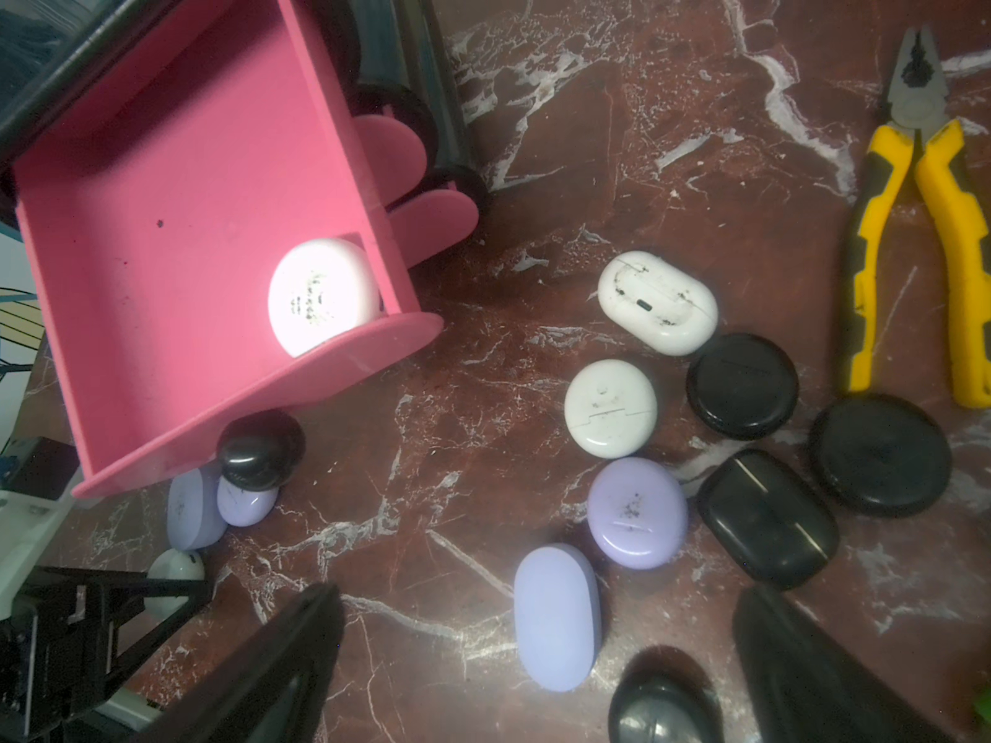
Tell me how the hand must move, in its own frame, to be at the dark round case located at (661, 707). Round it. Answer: Right: 6 cm / down: 12 cm / forward: 4 cm.
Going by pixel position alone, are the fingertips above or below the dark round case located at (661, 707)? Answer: Above.
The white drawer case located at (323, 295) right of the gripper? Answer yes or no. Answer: No.
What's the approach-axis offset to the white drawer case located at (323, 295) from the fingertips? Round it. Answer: Around 9 cm.
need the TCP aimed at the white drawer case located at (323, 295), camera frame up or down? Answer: Up.
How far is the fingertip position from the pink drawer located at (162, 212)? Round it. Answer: Around 25 cm.
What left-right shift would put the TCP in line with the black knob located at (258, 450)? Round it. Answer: Left: 11 cm.
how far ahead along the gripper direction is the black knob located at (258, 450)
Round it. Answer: Around 7 cm.
